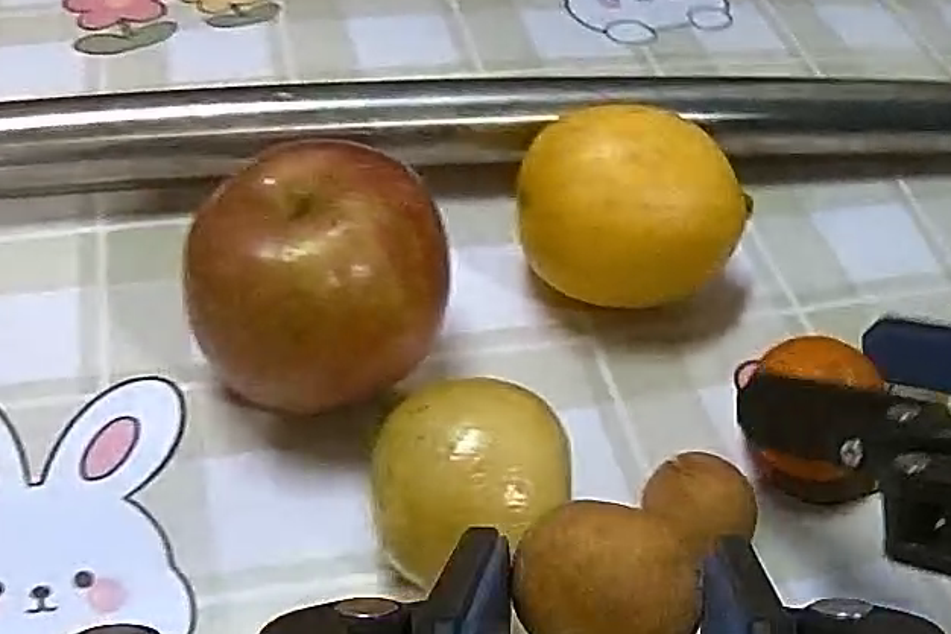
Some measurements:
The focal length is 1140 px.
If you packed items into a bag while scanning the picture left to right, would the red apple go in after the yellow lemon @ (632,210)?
no
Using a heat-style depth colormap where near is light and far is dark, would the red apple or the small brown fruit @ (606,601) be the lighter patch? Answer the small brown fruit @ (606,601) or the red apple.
the small brown fruit
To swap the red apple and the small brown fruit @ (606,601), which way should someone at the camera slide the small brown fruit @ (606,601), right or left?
left
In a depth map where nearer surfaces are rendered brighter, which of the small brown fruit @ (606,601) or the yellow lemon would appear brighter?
the small brown fruit
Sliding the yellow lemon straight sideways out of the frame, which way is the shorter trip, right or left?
right
